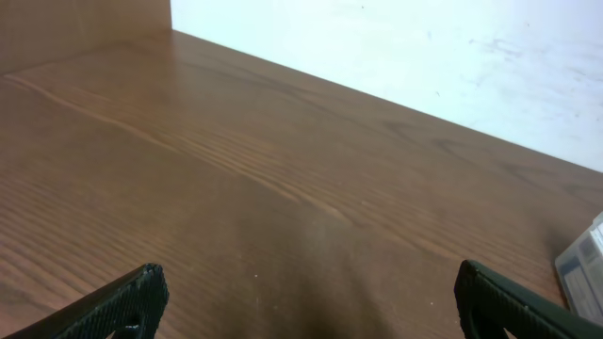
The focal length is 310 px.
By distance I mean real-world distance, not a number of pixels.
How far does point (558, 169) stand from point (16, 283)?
0.710 metres

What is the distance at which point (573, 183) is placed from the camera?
0.482 m

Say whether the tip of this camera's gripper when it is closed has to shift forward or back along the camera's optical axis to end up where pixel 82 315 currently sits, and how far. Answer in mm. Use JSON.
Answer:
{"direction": "back", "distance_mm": 33}

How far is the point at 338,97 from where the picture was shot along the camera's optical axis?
0.573 meters

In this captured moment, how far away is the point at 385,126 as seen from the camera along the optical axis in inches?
20.37

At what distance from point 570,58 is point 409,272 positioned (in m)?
0.443

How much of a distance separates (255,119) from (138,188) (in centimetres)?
20.2

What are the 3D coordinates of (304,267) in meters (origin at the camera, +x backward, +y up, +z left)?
(-0.281, -0.090, -0.001)

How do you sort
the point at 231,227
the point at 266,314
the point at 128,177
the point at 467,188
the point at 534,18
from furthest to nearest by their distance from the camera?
1. the point at 534,18
2. the point at 467,188
3. the point at 128,177
4. the point at 231,227
5. the point at 266,314

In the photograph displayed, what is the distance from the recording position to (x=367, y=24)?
21.46 inches

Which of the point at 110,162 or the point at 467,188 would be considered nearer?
the point at 110,162

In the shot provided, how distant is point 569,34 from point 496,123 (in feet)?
0.534

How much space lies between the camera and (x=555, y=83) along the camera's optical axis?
48.8 centimetres

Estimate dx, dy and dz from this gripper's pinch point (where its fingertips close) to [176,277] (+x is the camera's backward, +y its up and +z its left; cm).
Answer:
(-15.7, -5.5, 10.5)

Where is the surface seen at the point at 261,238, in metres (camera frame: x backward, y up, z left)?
(-0.298, -0.067, 0.041)

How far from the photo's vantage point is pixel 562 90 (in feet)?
1.610

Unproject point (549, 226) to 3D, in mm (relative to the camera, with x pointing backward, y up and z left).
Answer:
(-388, -72, -316)

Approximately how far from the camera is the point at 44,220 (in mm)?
271

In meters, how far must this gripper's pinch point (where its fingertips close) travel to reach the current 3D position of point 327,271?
0.197

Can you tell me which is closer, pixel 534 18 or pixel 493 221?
pixel 493 221

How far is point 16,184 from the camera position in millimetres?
297

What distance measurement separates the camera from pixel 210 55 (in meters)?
0.624

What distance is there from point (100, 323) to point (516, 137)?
0.659 meters

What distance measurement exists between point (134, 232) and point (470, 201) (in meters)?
0.395

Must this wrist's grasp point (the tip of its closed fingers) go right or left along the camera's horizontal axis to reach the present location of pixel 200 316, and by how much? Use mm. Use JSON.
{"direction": "left", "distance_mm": 78}

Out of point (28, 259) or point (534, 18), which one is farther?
point (534, 18)

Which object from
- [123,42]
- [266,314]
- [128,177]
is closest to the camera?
[266,314]
